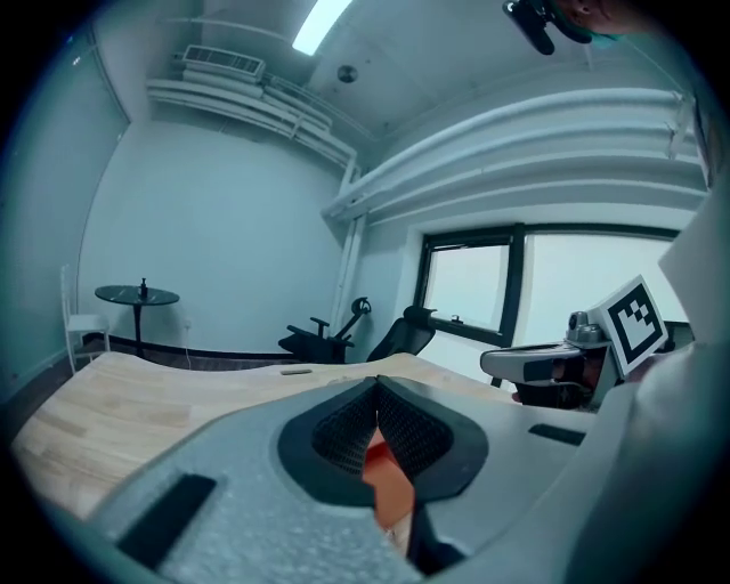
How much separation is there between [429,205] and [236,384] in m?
1.73

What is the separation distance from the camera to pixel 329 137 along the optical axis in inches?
60.20

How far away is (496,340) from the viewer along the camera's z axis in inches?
42.00

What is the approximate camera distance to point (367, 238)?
207.4 centimetres

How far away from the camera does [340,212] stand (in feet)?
6.58

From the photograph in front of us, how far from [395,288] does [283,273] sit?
1.28 m

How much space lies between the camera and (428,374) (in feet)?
2.38

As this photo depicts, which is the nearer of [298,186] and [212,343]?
[212,343]

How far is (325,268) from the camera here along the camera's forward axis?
220.2cm

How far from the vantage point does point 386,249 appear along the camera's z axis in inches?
70.38

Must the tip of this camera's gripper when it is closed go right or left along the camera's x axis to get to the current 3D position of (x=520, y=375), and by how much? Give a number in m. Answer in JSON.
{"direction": "right", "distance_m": 0.134}

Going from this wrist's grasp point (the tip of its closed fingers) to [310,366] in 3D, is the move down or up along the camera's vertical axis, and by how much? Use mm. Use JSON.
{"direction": "down", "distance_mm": 237}

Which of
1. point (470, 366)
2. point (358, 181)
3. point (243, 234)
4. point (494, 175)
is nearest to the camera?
point (494, 175)

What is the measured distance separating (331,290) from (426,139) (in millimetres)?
1911

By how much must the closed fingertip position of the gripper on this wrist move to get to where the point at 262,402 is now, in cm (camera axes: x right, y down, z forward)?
(-27.7, 22.7, 24.6)

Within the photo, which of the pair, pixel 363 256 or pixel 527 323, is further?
pixel 363 256

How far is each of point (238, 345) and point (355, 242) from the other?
1769 mm

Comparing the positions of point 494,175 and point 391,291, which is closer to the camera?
point 494,175

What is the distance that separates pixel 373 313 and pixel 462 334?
878 millimetres

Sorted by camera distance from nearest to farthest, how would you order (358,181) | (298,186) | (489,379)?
(489,379) → (358,181) → (298,186)

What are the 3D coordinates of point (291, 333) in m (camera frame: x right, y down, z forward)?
(-0.947, 0.511, 1.993)

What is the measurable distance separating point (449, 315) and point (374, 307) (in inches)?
29.33

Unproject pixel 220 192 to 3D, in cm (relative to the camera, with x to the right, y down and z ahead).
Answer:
(-154.2, -104.8, 132.5)

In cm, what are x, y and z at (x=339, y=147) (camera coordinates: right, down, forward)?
(-33.6, -167.7, 164.1)

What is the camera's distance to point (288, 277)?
75.56 inches

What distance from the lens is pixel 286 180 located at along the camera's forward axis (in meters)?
1.75

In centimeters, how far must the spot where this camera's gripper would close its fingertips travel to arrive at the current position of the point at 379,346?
136.0
